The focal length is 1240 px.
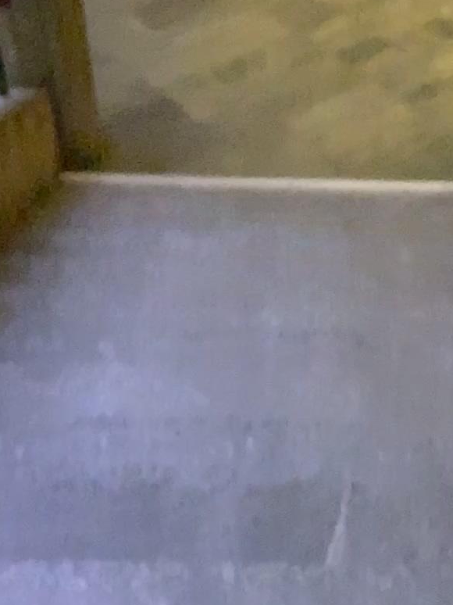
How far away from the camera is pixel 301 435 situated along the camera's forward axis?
2.90 metres

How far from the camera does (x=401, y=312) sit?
362 centimetres

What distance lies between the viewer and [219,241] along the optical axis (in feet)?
14.1

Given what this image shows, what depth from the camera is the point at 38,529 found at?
2.52 metres

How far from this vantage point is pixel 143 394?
10.2 feet

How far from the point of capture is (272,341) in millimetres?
3424

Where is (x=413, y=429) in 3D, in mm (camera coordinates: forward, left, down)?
(2922, -443, 302)

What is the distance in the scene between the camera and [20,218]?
4.68 metres

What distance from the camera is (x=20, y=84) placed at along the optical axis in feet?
16.5

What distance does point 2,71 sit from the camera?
195 inches
